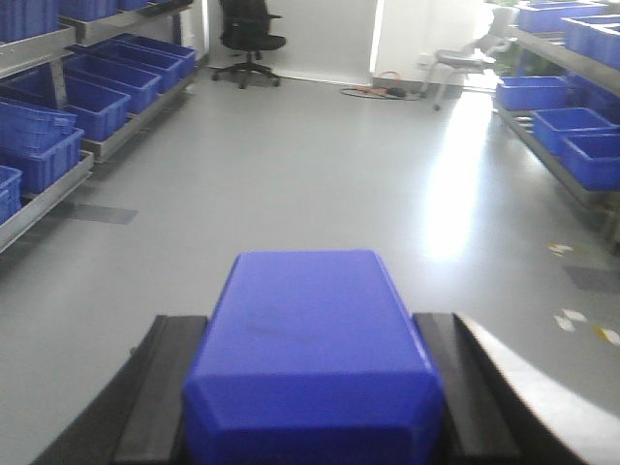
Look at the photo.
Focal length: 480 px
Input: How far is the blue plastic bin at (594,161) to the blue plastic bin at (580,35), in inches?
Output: Around 30.1 inches, point to point.
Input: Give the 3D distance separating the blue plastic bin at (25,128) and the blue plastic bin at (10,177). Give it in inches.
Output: Just about 7.8 inches.
